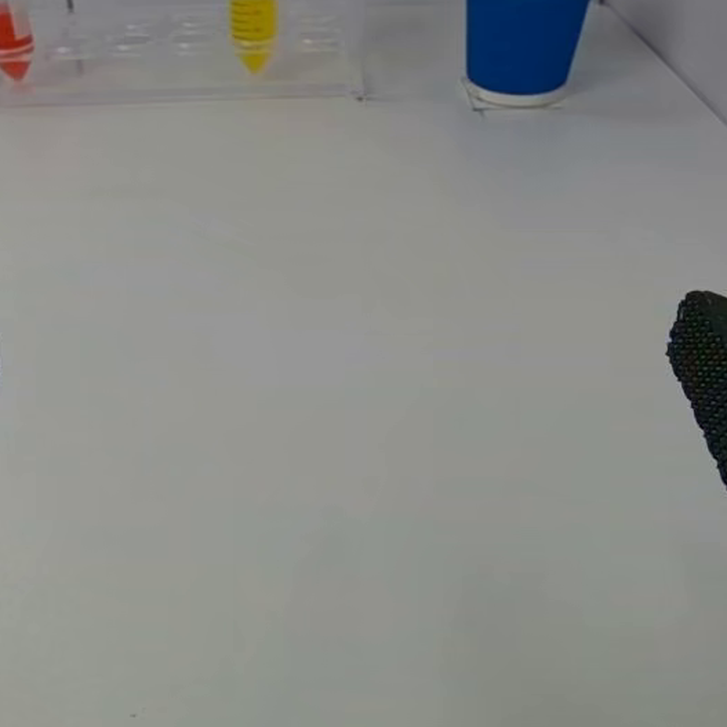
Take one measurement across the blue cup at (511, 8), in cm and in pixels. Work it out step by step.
Real span: about 6.3 cm
Endpoints: (466, 8), (586, 8)
Apparent span = 586 - 466 = 120 px
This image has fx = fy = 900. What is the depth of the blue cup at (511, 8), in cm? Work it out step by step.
Distance from the camera = focal length * real span / apparent span = 900 * 6.3 / 120 = 47.2 cm
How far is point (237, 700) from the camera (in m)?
0.23
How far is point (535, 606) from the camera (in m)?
0.25
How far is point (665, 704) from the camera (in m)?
0.22
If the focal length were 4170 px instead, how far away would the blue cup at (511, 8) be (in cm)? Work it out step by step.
Distance from the camera = focal length * real span / apparent span = 4170 * 6.3 / 120 = 218.9 cm
